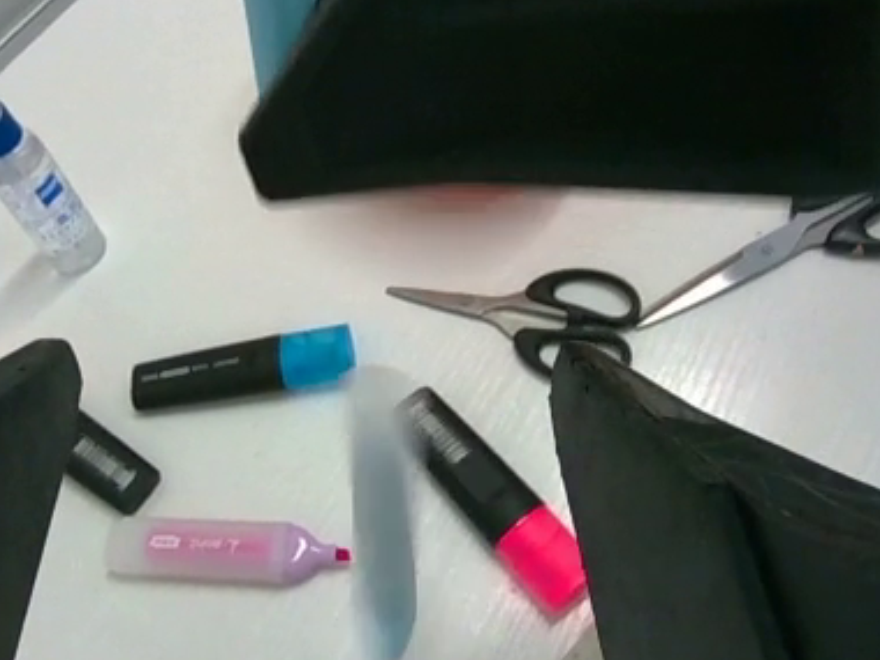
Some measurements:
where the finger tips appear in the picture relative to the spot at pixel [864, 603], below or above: above
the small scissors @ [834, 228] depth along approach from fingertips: 19 cm
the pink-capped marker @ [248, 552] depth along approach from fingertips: 6 cm
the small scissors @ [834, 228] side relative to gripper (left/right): right
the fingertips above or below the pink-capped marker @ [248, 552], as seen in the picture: above
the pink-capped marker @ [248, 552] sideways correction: left 3 cm
